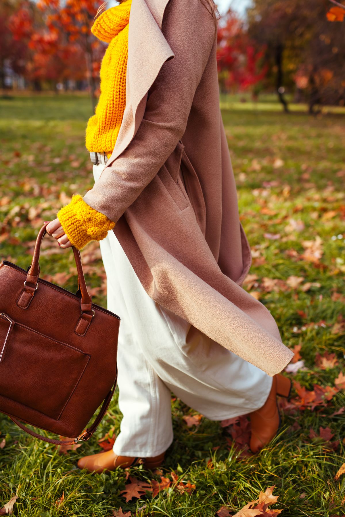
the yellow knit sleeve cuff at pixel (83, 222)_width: 0.12 m.
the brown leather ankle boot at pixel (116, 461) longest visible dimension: 0.25 m.
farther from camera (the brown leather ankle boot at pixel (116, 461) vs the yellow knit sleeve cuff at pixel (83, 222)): The brown leather ankle boot.
